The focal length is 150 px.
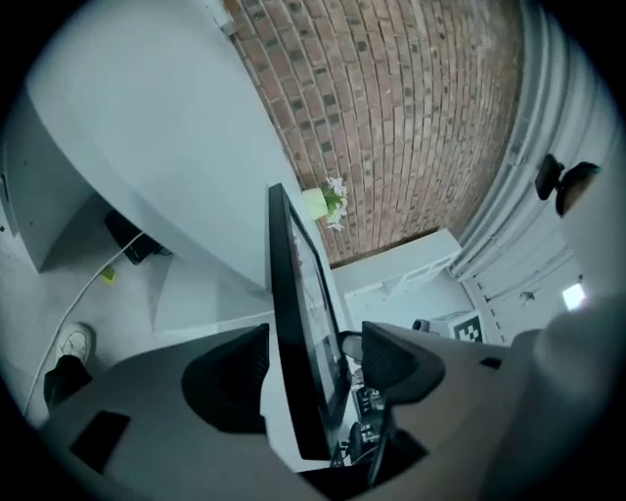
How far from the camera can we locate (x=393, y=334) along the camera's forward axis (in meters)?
0.061

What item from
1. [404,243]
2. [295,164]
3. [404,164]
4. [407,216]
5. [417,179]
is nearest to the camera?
[295,164]

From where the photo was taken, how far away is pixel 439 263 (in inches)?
44.05

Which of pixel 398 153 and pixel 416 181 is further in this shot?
pixel 416 181

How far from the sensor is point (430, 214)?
1037 mm

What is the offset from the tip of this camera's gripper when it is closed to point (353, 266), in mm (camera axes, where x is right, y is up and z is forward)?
(339, -78, 1124)

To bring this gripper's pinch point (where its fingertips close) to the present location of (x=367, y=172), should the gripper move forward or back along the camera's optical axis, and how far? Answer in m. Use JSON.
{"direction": "forward", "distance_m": 0.565}

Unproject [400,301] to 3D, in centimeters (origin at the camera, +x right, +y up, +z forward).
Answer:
(130.4, -75.5, 194.6)

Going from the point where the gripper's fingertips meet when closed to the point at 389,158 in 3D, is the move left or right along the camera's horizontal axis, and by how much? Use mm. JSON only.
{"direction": "right", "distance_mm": 377}

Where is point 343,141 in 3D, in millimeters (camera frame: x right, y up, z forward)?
(131, 471, 536)

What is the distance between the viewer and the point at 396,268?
1.112 metres

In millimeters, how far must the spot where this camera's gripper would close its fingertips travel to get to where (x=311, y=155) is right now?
652

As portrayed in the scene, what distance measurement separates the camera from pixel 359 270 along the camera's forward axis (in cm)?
119.9

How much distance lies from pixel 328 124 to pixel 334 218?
0.384 meters

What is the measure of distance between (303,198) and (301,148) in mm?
221

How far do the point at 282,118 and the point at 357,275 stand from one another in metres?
1.129

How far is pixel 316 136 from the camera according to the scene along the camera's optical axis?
504 mm

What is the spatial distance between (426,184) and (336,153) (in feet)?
2.223

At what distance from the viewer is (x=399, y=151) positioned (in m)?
0.591

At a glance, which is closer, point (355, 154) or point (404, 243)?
point (355, 154)

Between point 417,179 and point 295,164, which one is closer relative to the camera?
point 295,164

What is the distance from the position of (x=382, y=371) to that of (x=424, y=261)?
135.0 cm

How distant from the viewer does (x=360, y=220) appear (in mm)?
952

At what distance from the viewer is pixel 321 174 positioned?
25.44 inches

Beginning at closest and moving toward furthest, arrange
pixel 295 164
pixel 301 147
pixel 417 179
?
pixel 301 147 < pixel 295 164 < pixel 417 179

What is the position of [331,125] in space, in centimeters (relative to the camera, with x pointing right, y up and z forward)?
(7.1, 50.0, 47.6)

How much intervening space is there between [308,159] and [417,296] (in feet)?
7.735
